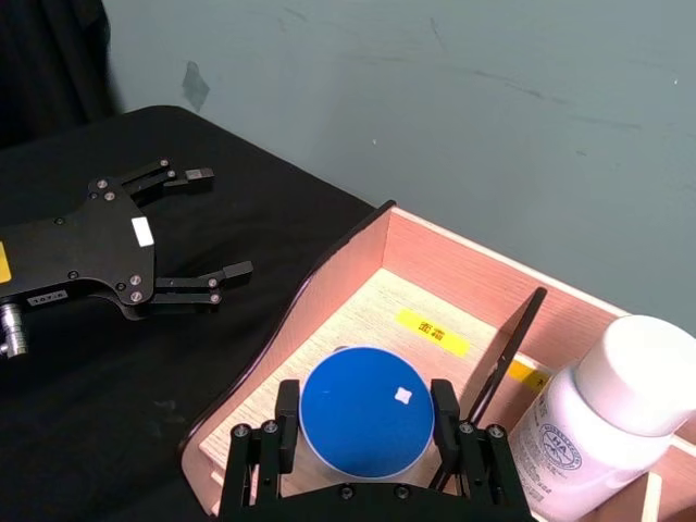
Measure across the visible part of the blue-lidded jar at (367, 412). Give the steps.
Real span: about 4.7 cm
Opposite edges: (300, 412), (433, 412)
Apparent span = 433 - 300 = 133 px
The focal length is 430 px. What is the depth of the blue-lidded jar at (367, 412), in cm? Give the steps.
Distance = focal length * real span / apparent span = 430 * 4.7 / 133 = 15.2 cm
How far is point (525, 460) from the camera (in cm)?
18.6
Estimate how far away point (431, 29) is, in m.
0.38
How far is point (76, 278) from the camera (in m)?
0.23
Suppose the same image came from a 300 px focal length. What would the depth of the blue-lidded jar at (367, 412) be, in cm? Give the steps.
Distance = focal length * real span / apparent span = 300 * 4.7 / 133 = 10.6 cm
